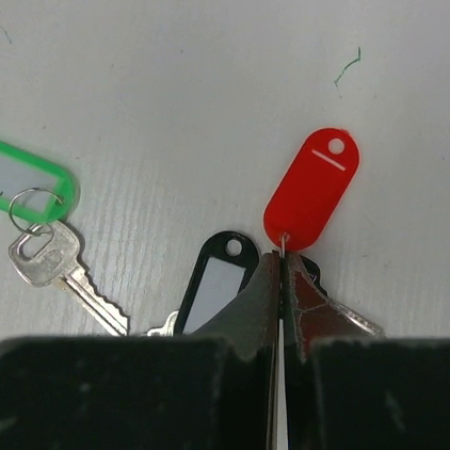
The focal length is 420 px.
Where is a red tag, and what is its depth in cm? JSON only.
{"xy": [315, 182], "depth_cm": 15.5}
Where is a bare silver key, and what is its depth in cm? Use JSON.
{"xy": [54, 264], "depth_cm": 15.0}
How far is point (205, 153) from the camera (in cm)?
15.4
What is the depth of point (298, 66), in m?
0.16
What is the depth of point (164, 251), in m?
0.15
